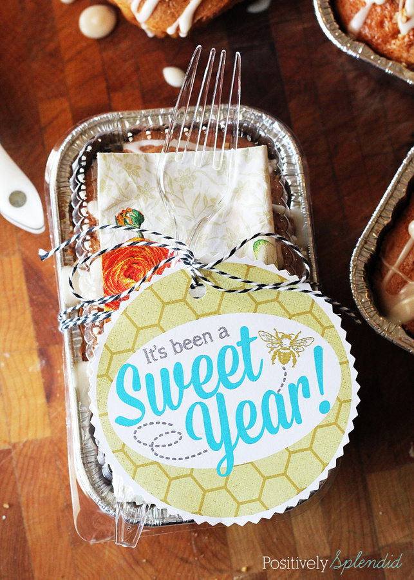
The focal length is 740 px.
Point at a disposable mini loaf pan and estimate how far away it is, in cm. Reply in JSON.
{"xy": [62, 229], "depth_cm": 28.2}
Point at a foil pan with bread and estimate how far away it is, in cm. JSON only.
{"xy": [81, 216], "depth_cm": 28.0}
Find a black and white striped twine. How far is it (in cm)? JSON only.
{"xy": [175, 255], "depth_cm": 25.4}
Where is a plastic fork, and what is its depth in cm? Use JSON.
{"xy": [201, 136], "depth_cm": 28.0}
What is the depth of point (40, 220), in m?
0.316
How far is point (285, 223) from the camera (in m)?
0.280
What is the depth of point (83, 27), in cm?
32.7
